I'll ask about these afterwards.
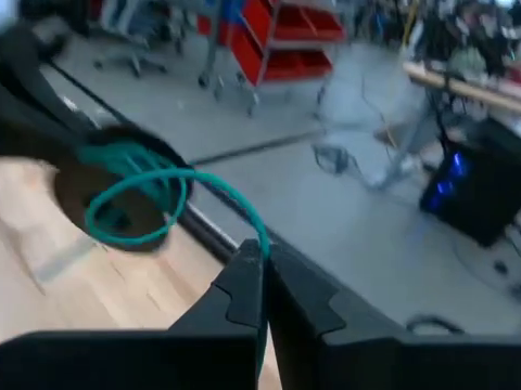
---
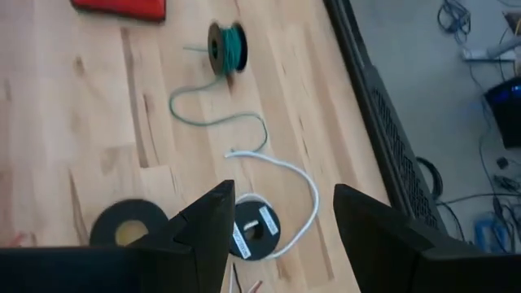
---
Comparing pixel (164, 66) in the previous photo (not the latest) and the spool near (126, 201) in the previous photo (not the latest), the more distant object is pixel (164, 66) in the previous photo (not the latest).
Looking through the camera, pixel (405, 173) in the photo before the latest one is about 2.76 m away.
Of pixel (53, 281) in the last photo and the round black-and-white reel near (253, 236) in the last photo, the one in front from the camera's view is pixel (53, 281) in the last photo.
